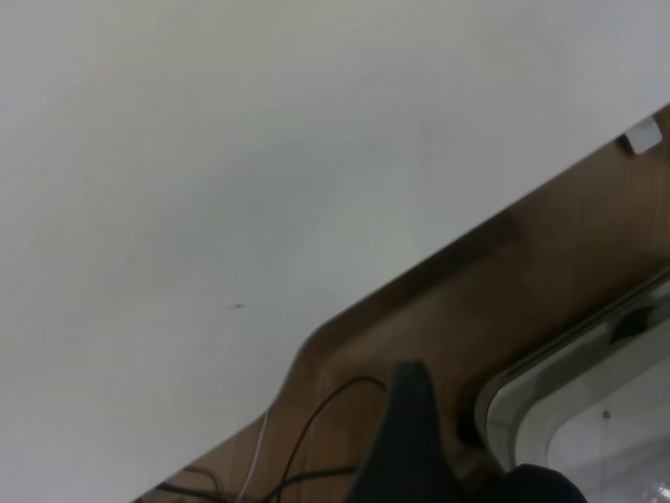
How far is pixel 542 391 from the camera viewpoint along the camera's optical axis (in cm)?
42.6

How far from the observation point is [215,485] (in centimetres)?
42.7

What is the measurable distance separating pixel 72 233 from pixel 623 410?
1.149 feet

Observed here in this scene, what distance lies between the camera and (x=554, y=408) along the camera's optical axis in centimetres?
42.2

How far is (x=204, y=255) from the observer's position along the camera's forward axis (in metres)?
0.330

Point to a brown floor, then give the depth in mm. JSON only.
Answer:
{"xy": [544, 284], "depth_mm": 448}

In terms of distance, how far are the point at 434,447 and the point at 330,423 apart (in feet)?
1.150

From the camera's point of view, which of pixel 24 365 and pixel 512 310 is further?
pixel 512 310

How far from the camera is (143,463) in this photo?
314mm

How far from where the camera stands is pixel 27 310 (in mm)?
324

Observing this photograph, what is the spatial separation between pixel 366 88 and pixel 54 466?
9.74 inches

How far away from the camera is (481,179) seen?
33.9 centimetres

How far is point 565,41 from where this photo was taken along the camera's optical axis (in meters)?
0.359

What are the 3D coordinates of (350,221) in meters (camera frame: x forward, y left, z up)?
(0.333, -0.004, 0.019)

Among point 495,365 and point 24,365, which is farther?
point 495,365

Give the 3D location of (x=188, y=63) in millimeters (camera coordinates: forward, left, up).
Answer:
(346, 82, 105)

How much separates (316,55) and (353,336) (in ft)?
0.627
